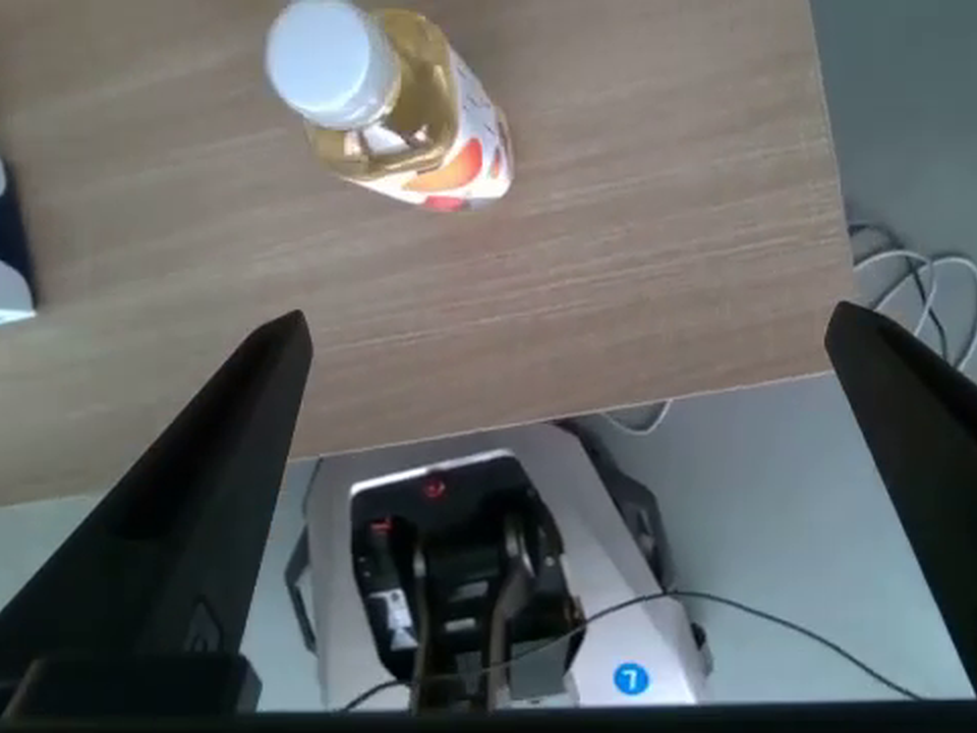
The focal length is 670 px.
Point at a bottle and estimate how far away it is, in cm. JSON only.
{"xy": [377, 82], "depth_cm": 22.2}
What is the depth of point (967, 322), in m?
1.038
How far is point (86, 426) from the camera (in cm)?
45.9
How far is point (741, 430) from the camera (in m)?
1.104
